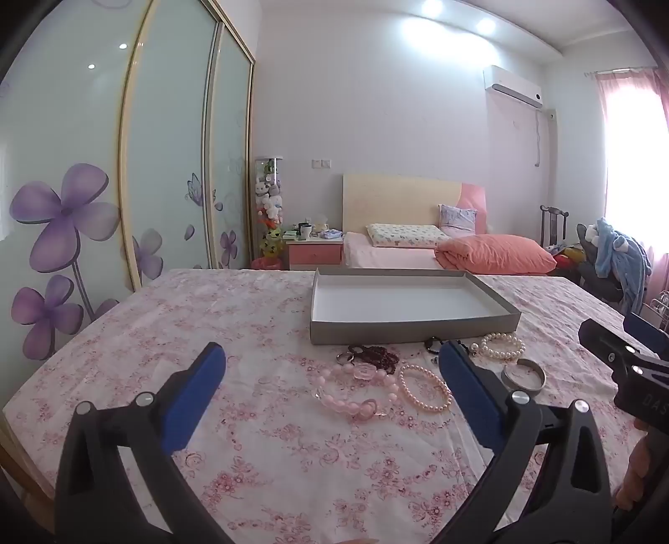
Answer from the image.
[request] Which one's nearer, the surface at x=510, y=202 or the surface at x=467, y=258? Use a full sentence.
[reply] Of the surface at x=510, y=202 and the surface at x=467, y=258, the one in front from the camera's view is the surface at x=467, y=258.
[request] Determine whether the surface at x=277, y=475 is positioned at a distance of less than 0.2ft from the camera. Write 1 for yes and 0 for no.
[reply] 0
[request] Could you tell me how far apart the surface at x=238, y=111 and the surface at x=279, y=489 really are? Use a full sentence.
[reply] The actual distance between the surface at x=238, y=111 and the surface at x=279, y=489 is close to 7.7ft.
[request] Distance of the surface at x=279, y=489 from camera < 1.1ft? Write 1 for yes and 0 for no.
[reply] 1
[request] 3ft: is the surface at x=238, y=111 farther than that from the camera? Write 1 for yes and 0 for no.
[reply] 1
[request] Would you say the surface at x=340, y=99 sits under 4ft away from the camera? Write 1 for yes and 0 for no.
[reply] 0
[request] Compute the norm of the vector from the surface at x=340, y=99 to the surface at x=467, y=258. Use a full sentence.
[reply] The distance from the surface at x=340, y=99 to the surface at x=467, y=258 is 6.1ft.
[request] depth from camera for the surface at x=353, y=414
Use a full sentence.
[reply] As far as I can tell, the surface at x=353, y=414 is 0.7ft from the camera.
